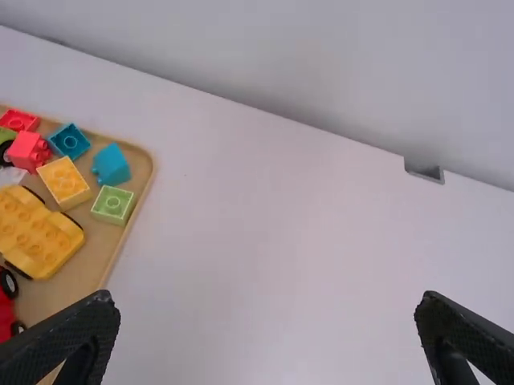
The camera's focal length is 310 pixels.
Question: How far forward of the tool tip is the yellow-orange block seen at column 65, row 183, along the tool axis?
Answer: 219 mm

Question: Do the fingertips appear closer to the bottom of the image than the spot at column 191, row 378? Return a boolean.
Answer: false

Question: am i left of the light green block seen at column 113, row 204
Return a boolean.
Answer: false

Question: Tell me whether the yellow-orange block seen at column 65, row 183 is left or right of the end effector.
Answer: left

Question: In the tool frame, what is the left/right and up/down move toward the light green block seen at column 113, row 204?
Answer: left: 156 mm / down: 79 mm

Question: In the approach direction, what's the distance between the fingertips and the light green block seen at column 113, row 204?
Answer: 216 mm

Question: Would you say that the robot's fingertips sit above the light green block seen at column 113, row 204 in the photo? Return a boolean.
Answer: false

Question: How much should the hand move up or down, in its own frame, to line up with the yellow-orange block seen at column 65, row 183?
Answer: down: 55 mm

